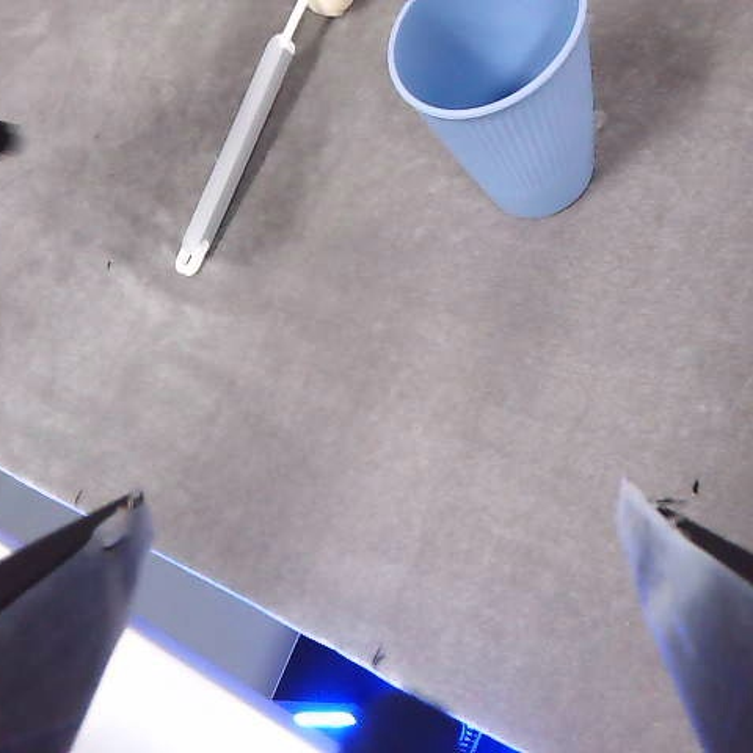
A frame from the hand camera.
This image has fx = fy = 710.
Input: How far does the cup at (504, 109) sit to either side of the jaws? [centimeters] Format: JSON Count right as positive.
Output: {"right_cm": 4.4}
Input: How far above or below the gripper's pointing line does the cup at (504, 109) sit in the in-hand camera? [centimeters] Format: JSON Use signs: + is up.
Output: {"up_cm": 6.9}
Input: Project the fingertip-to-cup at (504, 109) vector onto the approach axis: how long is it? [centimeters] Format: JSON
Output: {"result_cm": 17.3}
